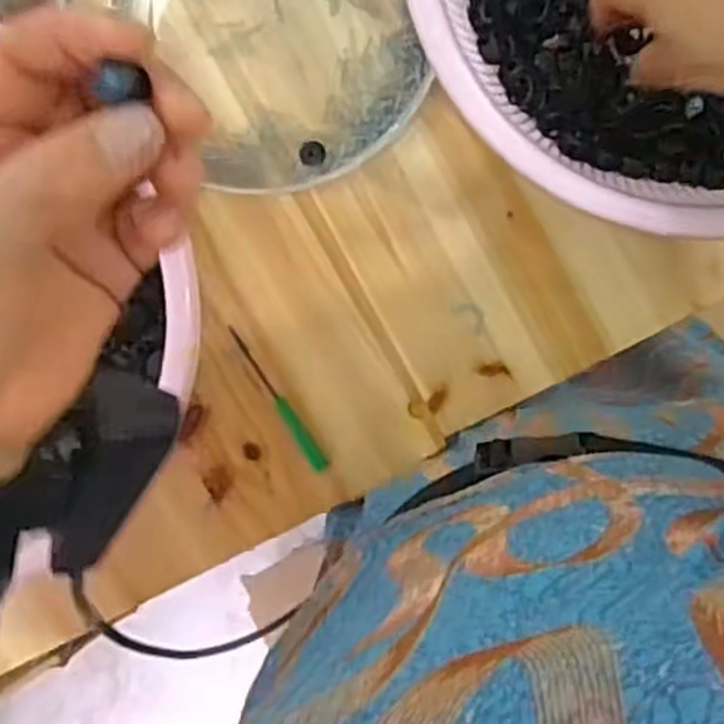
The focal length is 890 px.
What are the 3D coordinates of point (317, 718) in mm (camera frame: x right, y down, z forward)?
(-9, 84, 220)

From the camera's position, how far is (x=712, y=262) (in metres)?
0.47

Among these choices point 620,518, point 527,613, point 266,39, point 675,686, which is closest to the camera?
point 675,686

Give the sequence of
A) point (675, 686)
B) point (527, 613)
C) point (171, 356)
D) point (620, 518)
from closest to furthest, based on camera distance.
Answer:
point (675, 686) → point (527, 613) → point (620, 518) → point (171, 356)

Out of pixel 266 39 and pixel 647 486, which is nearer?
pixel 647 486

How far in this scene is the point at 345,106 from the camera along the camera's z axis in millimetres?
493

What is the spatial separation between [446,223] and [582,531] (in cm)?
24.9

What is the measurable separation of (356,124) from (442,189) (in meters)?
0.06

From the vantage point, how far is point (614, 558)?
0.901 ft

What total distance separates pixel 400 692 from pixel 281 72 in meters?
0.37

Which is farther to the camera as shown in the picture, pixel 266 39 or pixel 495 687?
pixel 266 39

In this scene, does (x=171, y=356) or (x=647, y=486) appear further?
(x=171, y=356)

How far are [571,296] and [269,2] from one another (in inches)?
9.34

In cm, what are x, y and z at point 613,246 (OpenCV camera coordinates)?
(14.2, -6.6, 48.1)

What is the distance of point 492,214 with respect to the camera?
1.629 ft

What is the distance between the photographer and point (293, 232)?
51.7 centimetres

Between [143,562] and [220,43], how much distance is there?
0.32 m

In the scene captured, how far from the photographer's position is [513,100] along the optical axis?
0.44m

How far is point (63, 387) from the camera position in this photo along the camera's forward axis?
0.931 feet

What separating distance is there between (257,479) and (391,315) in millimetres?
127

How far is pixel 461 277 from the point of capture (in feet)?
1.66

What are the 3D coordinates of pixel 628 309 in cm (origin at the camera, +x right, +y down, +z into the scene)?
(15.2, -3.0, 48.8)

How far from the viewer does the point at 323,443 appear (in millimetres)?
536
